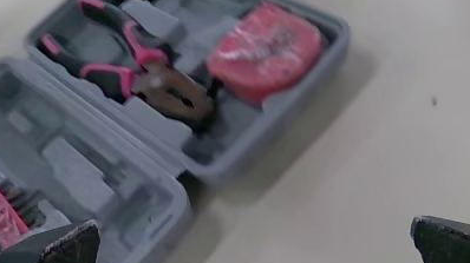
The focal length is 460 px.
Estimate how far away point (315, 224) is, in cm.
22.1
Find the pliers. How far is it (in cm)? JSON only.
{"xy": [162, 86], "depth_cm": 27.4}
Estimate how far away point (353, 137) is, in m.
0.239
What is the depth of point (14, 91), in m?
0.315
